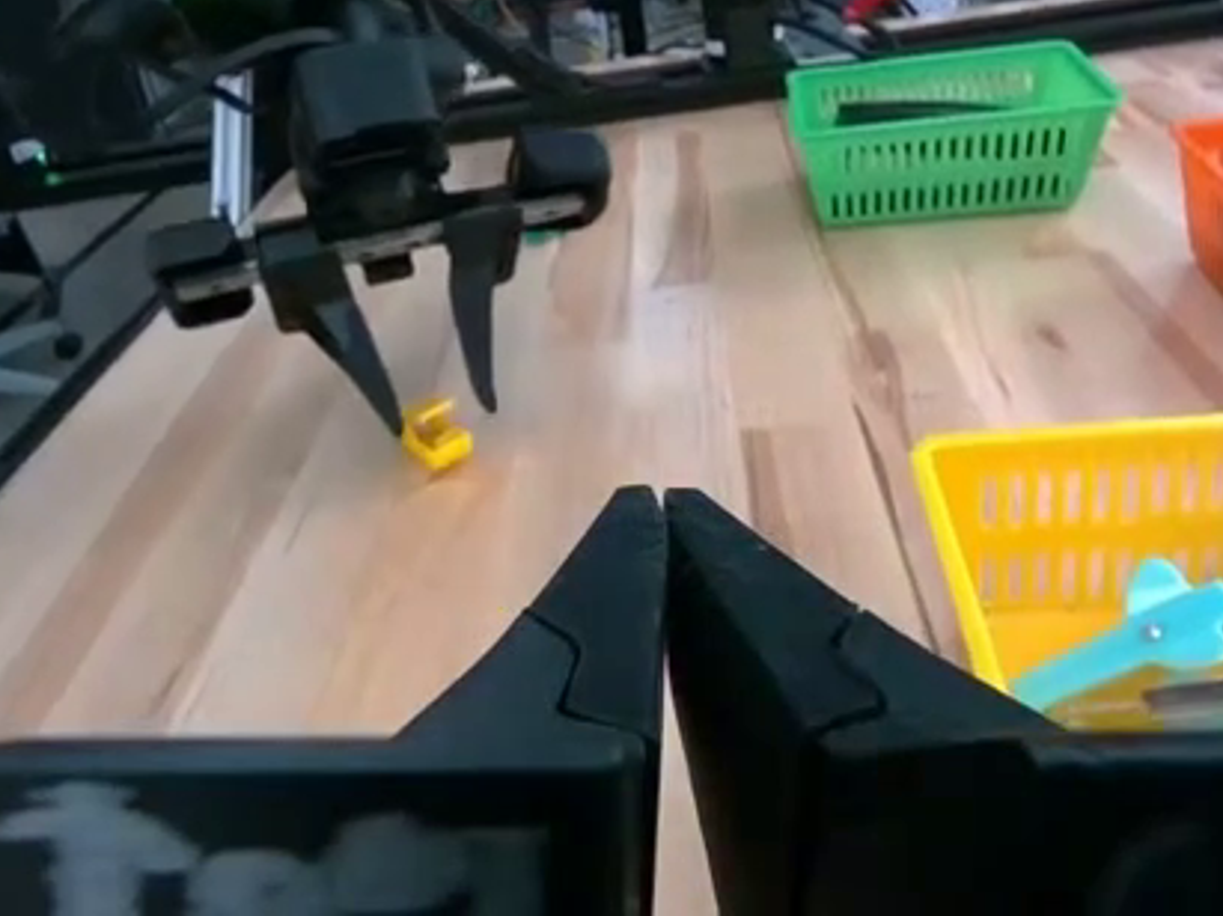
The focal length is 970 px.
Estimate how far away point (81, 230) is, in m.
2.916
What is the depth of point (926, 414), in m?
0.354
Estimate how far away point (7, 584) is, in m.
0.359
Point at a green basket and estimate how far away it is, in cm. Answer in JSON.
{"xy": [980, 162], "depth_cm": 46.5}
